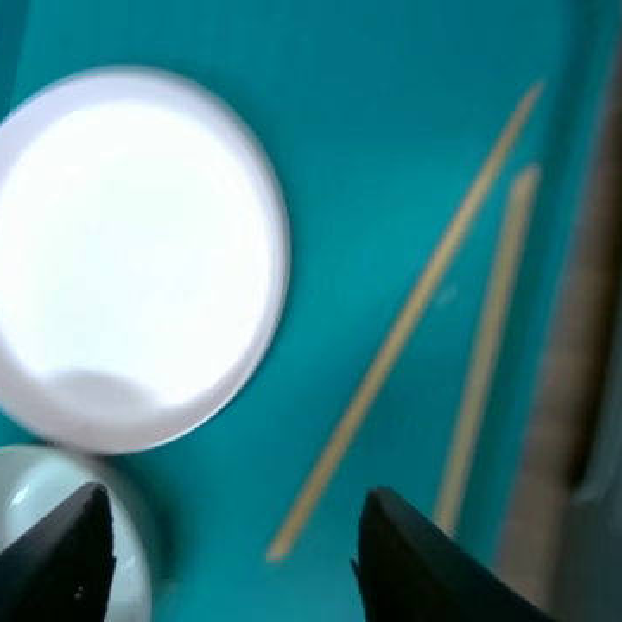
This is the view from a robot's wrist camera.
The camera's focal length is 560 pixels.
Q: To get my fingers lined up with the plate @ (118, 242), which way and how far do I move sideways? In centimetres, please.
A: Left: 5.8 cm
